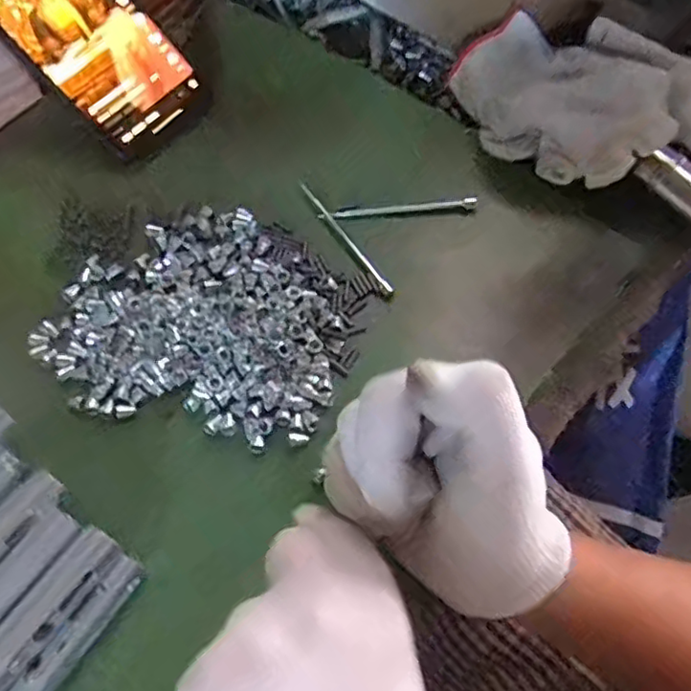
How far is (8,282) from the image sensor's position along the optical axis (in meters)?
0.35

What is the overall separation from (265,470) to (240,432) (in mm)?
23

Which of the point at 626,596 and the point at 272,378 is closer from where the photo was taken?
the point at 626,596

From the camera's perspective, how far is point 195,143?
381 millimetres

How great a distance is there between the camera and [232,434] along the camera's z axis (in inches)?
12.16

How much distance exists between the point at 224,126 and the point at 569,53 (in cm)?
20.3

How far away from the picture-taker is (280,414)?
31.0cm

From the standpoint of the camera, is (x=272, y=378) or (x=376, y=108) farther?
(x=376, y=108)

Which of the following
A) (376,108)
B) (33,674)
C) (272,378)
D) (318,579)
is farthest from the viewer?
(376,108)

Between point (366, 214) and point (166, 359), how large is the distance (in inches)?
5.49

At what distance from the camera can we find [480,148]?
37.4 centimetres

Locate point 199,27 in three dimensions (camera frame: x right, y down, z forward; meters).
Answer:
(-0.097, -0.211, 0.421)

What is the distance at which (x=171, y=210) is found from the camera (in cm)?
36.2

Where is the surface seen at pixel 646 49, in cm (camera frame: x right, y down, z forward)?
(16.2, -15.9, 33.8)

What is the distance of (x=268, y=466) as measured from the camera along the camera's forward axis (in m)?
0.30

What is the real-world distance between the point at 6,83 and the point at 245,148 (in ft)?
0.47

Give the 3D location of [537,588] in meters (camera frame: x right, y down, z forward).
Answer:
(0.073, 0.092, 0.237)

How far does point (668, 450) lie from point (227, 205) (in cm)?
43.6

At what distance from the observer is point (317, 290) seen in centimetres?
34.0

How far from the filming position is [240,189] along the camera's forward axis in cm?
36.8

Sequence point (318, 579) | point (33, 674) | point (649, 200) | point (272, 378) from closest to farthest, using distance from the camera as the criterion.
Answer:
point (318, 579)
point (33, 674)
point (272, 378)
point (649, 200)

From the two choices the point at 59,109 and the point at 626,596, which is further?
the point at 59,109

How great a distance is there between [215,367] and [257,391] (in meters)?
0.03
